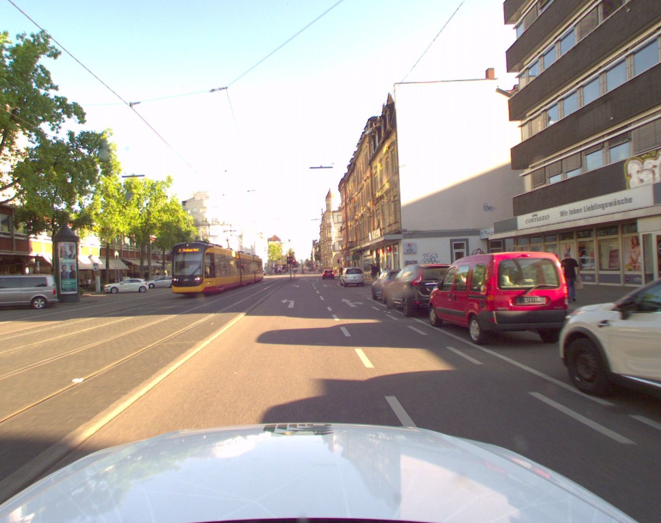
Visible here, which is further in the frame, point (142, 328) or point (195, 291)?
point (195, 291)

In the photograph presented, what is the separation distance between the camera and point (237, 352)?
8251 millimetres

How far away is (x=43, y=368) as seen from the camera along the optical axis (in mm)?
7142

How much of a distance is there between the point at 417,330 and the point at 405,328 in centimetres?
45

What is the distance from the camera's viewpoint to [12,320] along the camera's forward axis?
1900cm

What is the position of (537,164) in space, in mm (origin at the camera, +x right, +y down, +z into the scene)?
(11651, -5439, 24988)

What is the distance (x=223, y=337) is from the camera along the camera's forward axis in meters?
10.1

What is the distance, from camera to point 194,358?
7.64 m

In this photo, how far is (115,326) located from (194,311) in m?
4.33

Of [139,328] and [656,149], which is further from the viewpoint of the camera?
[656,149]

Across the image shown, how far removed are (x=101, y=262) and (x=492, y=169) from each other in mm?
45133

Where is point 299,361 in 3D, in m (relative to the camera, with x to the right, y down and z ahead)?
(-0.59, 1.76, 7.34)

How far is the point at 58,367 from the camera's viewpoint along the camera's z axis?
7.25 metres

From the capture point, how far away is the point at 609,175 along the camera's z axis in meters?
19.0

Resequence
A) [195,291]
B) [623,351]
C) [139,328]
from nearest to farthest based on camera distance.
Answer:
[623,351]
[139,328]
[195,291]

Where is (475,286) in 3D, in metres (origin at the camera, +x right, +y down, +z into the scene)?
(3.14, 0.55, 9.52)

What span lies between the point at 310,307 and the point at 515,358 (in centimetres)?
1119

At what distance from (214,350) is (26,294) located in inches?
773

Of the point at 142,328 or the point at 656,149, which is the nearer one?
the point at 142,328

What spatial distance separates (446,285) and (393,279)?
4886 millimetres

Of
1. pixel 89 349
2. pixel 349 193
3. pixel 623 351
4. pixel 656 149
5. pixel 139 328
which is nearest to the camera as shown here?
pixel 623 351

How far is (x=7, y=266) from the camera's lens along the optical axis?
3762 cm

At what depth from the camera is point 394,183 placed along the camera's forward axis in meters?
34.5
